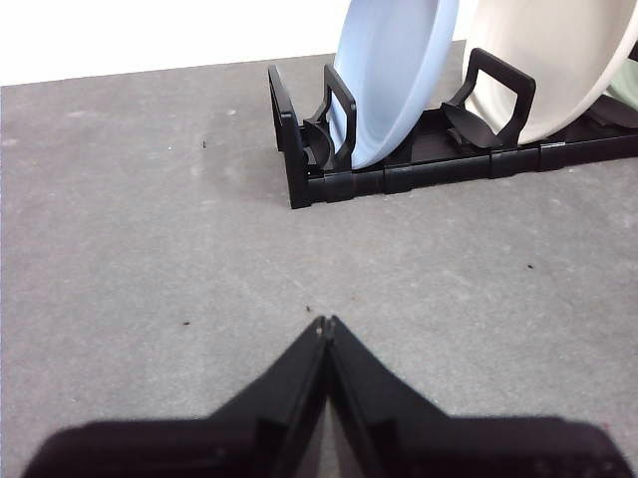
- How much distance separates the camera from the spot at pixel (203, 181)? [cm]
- That's 40.5 centimetres.
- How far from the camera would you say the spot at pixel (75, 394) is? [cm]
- About 23.7 centimetres from the camera.
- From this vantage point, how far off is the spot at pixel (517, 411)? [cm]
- It's 21.8 centimetres away.
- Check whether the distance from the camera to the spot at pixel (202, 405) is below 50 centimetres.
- yes
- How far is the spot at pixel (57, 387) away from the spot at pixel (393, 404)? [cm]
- Best guess: 22.8 centimetres.
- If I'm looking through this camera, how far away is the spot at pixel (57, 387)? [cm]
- The depth is 24.1 centimetres.
